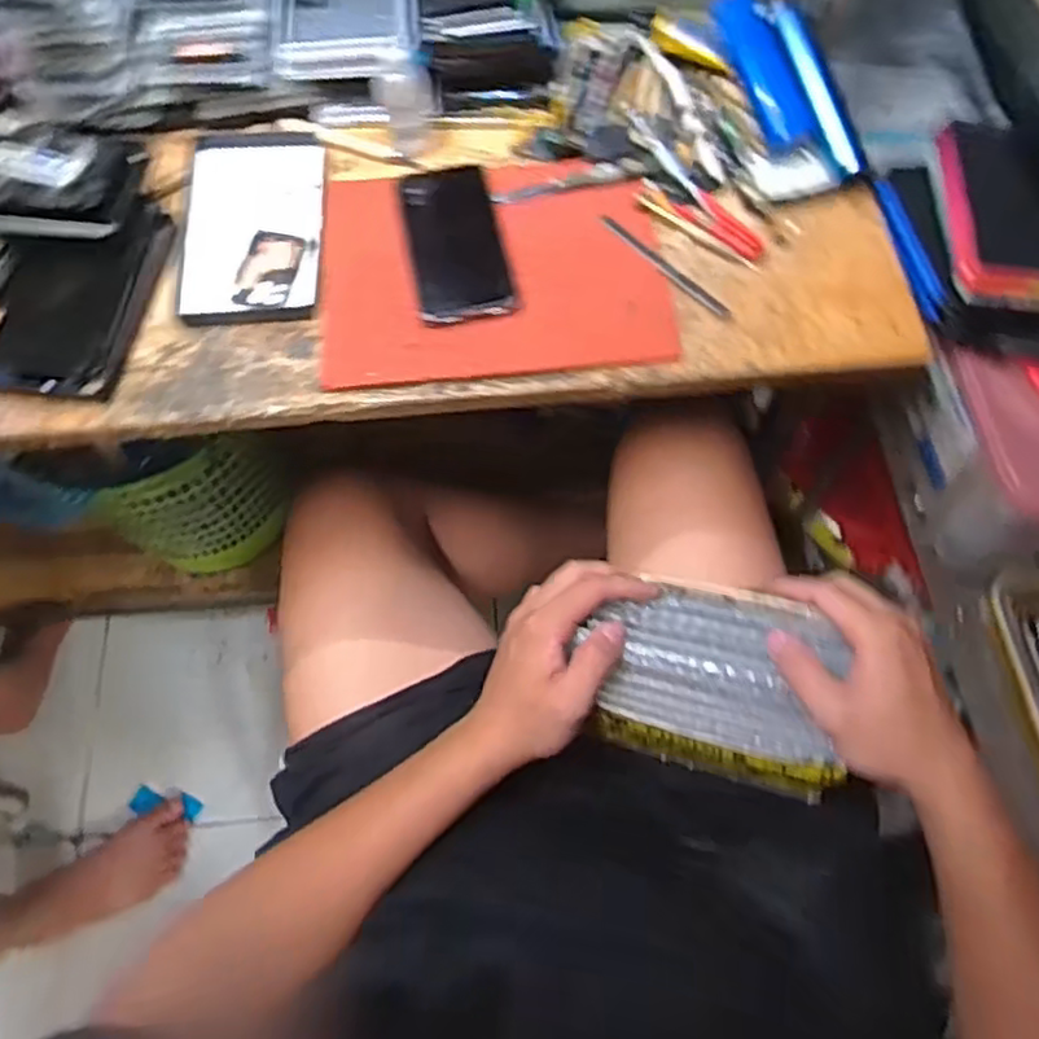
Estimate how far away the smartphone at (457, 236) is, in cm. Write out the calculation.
Edges: (441, 169), (472, 320)
True size across the line of sight ~ 11.8 cm
Size in pixels = sqrt((472 - 441)**2 + (320 - 169)**2) = 154 px
Focal length ~ 820 px
Distance = focal length * true size / size in pixels = 820 * 11.8 / 154 = 62.8 cm
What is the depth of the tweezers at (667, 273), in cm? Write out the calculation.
Edges: (601, 217), (729, 319)
True size across the line of sight ~ 12.2 cm
Size in pixels = sqrt((729 - 601)**2 + (319 - 217)**2) = 164 px
Distance = focal length * true size / size in pixels = 820 * 12.2 / 164 = 61.0 cm
